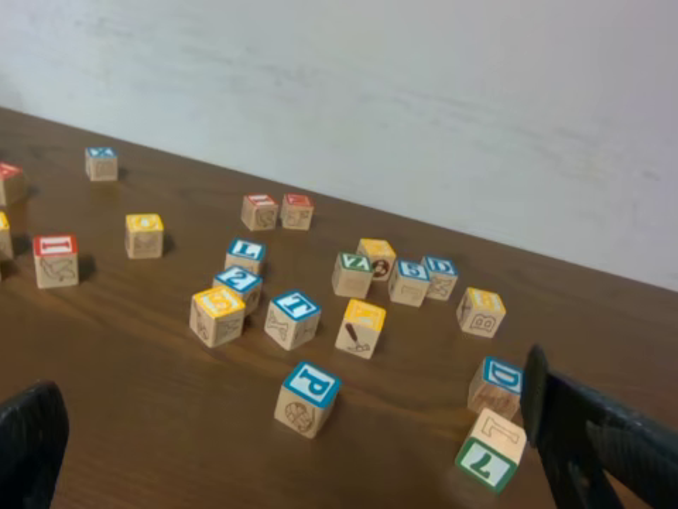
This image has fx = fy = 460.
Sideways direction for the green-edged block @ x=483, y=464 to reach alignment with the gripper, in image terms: left.
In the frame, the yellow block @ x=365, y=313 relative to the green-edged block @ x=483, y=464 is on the left.
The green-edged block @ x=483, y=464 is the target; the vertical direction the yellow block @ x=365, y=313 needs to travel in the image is down.
